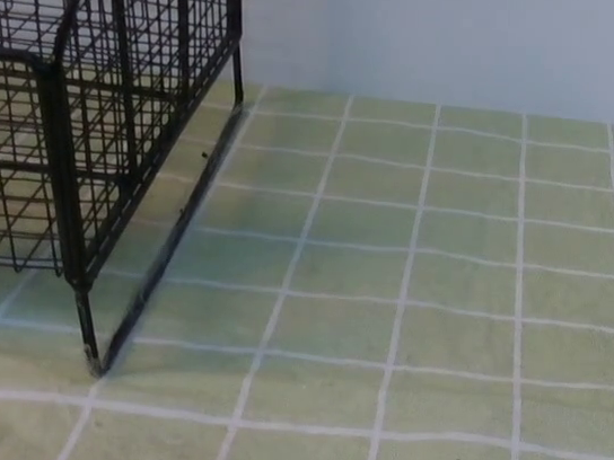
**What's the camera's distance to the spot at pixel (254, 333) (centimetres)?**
38.9 centimetres

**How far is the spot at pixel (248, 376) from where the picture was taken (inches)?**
14.5 inches

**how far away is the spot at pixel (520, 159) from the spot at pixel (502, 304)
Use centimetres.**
12.9 centimetres

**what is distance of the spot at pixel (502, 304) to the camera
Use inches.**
16.0 inches

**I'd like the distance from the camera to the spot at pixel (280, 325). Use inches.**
15.5 inches

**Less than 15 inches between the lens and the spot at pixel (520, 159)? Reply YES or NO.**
NO

